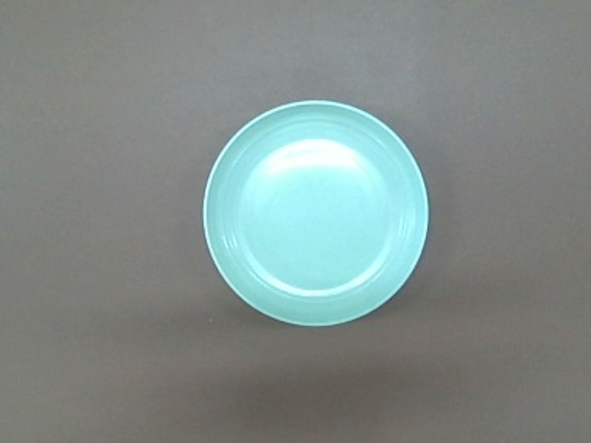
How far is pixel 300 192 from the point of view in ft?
1.801

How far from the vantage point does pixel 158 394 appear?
0.573m

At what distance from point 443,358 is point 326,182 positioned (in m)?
0.200

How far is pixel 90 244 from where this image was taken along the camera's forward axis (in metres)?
0.566

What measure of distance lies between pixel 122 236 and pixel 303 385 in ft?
0.731

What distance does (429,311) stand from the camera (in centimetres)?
55.8

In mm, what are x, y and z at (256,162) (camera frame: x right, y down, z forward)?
(-35, -51, 547)

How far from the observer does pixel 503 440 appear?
1.844ft

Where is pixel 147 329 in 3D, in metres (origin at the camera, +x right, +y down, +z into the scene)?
(-0.143, 0.105, 0.570)

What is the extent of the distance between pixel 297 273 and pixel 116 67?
0.249 meters

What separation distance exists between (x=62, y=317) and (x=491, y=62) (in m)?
0.462

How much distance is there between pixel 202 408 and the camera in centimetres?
57.2

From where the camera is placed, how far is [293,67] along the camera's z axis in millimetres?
549

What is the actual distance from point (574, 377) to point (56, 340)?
502 mm

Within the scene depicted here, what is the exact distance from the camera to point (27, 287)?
57.1 cm

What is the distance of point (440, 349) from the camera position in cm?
55.9

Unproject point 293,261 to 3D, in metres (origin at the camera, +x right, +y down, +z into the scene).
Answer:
(-0.002, 0.038, 0.553)

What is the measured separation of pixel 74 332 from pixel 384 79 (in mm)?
376
